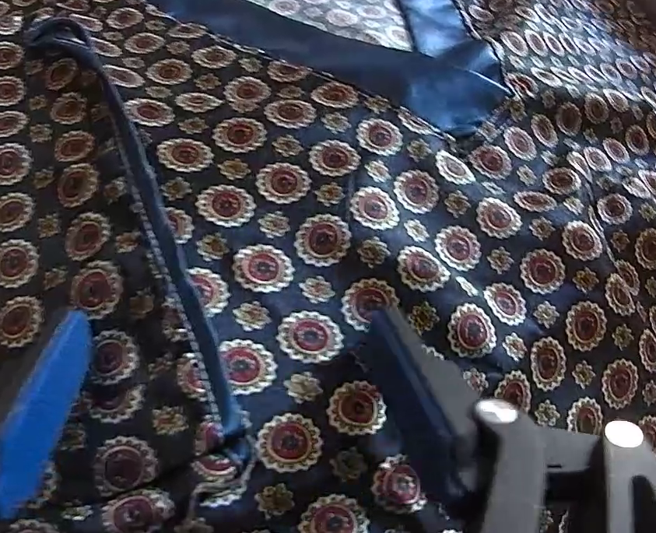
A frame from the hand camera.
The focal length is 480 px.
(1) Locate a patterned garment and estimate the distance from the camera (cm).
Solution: x=313, y=180, 15.4 centimeters
